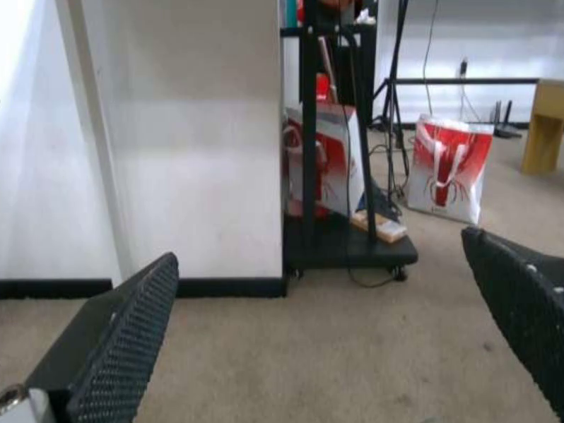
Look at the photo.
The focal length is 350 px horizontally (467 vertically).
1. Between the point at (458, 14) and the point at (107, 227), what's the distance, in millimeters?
approx. 2882 mm
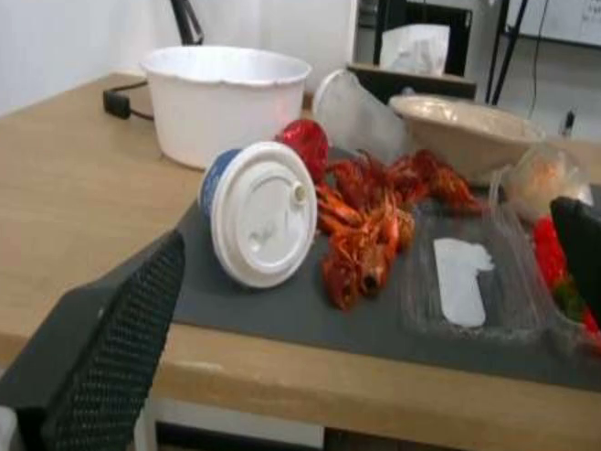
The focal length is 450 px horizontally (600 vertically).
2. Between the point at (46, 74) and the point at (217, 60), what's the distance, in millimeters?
approx. 487 mm
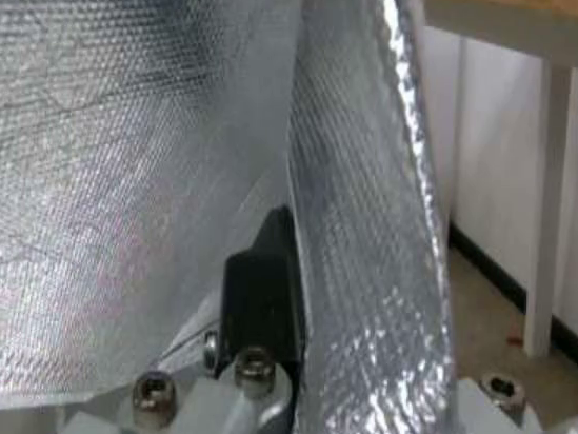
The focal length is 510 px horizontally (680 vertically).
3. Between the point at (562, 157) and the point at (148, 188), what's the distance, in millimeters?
approx. 1123 mm
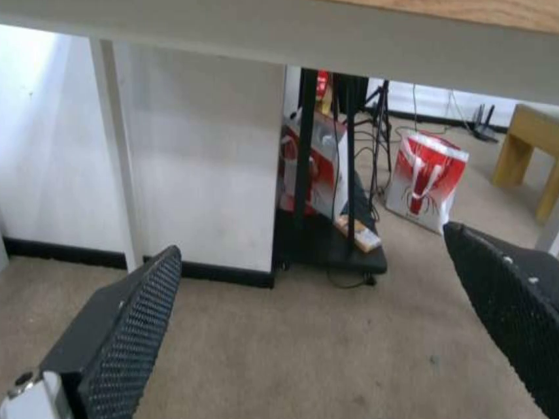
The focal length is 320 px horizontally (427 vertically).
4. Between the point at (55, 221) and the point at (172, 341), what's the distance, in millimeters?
approx. 513 mm
